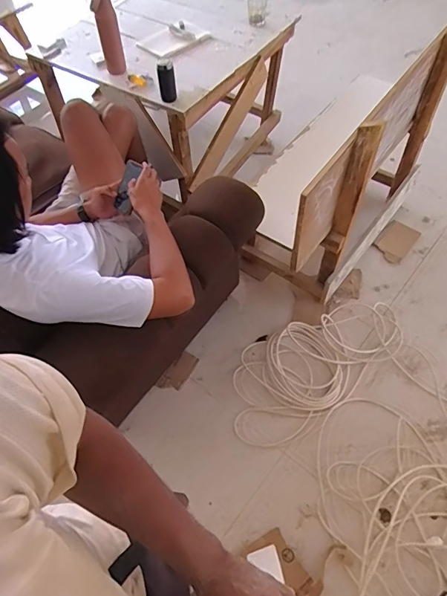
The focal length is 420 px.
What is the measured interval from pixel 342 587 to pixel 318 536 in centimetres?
13.9

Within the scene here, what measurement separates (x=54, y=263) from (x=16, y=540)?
0.843 m

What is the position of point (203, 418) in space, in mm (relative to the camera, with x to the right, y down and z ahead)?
(-70, 432, 1501)

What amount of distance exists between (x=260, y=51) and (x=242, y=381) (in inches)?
50.53

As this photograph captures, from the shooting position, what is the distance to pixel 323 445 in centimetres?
142.0

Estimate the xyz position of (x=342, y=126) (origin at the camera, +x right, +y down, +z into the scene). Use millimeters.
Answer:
(462, -663, 1624)

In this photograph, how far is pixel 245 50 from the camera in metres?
1.622

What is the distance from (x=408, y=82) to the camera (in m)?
1.302

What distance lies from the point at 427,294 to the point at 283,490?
0.989 metres

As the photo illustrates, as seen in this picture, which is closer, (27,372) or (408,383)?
(27,372)

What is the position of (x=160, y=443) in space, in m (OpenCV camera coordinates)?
(-0.219, 0.501, 1.448)

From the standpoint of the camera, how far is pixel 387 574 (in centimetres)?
120.7

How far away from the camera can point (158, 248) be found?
1055 millimetres

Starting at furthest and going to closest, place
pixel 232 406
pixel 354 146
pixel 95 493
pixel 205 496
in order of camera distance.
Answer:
pixel 232 406 → pixel 205 496 → pixel 354 146 → pixel 95 493

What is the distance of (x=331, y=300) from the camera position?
171.0cm

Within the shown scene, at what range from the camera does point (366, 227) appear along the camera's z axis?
1.694 metres

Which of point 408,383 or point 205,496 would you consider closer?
point 205,496

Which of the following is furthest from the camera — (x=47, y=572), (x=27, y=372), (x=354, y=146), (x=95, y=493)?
(x=354, y=146)

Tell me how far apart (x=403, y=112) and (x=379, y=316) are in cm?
74.8

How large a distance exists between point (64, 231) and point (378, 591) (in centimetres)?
136.6

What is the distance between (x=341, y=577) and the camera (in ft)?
3.985

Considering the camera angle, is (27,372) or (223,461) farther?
(223,461)

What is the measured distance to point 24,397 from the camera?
246 mm
